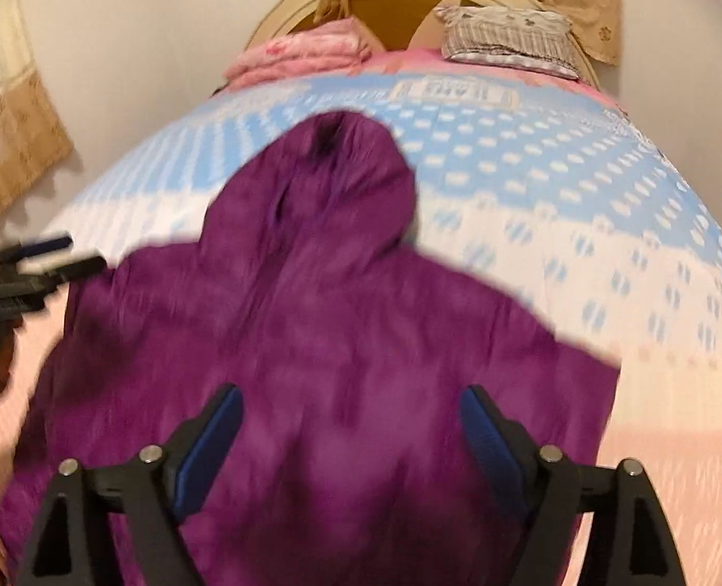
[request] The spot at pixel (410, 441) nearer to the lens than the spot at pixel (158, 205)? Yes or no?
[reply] Yes
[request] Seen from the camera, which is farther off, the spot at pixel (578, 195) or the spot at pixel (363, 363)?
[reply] The spot at pixel (578, 195)
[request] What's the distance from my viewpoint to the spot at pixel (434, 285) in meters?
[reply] About 0.210 meters
